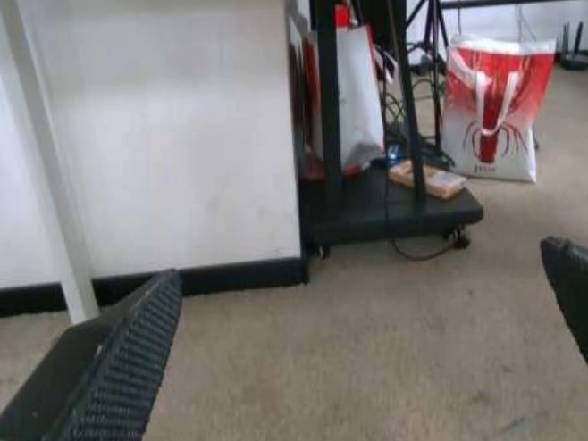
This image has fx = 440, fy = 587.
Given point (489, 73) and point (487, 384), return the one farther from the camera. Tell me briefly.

Point (489, 73) sits farther back.

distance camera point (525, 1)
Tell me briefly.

I'd say 245.9 cm.

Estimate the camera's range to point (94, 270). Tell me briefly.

91.3 cm from the camera.

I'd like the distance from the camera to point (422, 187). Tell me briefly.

99.9 cm.

